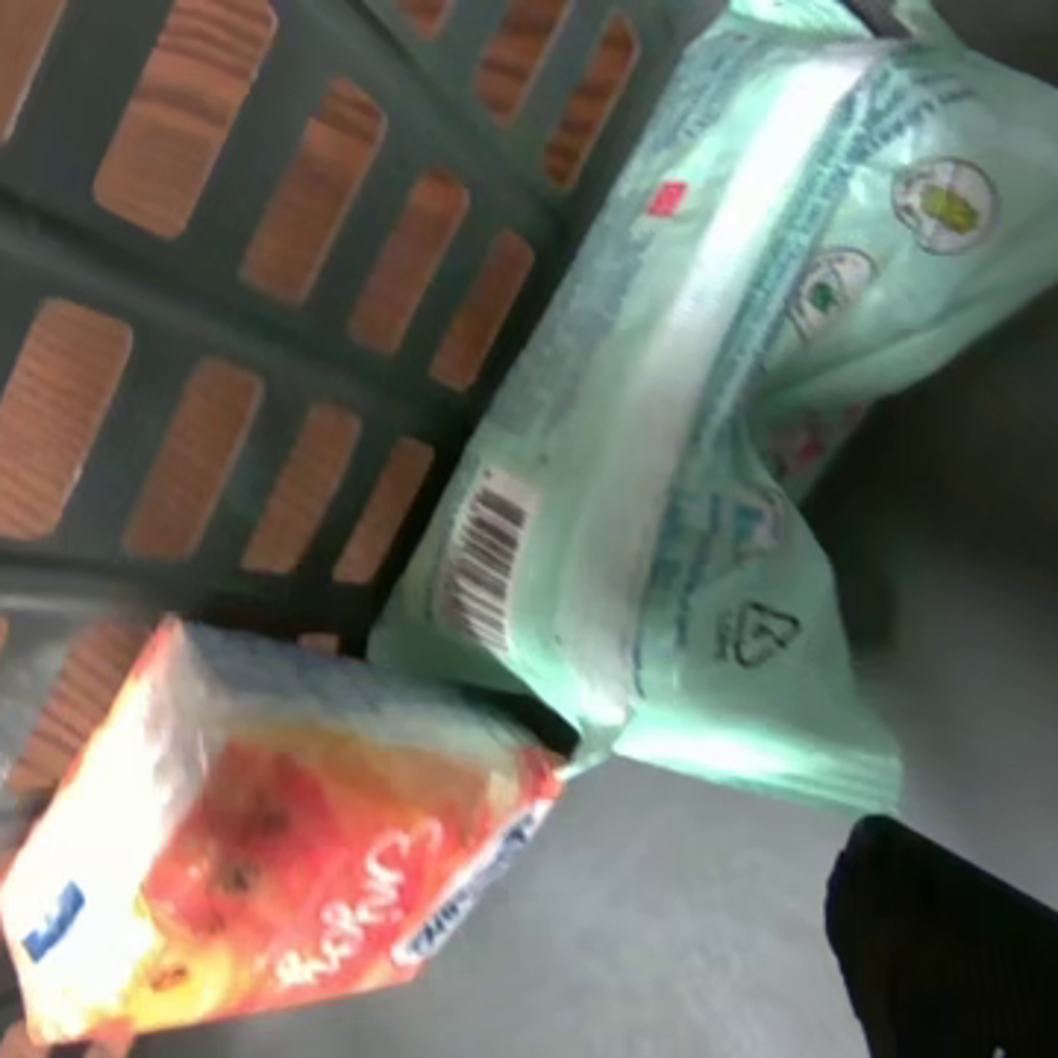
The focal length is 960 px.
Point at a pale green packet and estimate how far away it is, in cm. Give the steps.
Position in the image: (871, 186)
Endpoints: (628, 753), (1004, 68)
Size in pixels = √((1004 − 628)² + (753 − 68)²) = 781 px
True size ≈ 9.8 cm
Distance = focal length × true size / size in pixels = 960 × 9.8 / 781 = 12.0 cm
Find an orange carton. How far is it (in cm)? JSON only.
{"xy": [304, 803], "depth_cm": 11.7}
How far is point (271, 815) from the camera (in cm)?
11.4
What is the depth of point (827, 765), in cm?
12.5
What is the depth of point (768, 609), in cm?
12.3
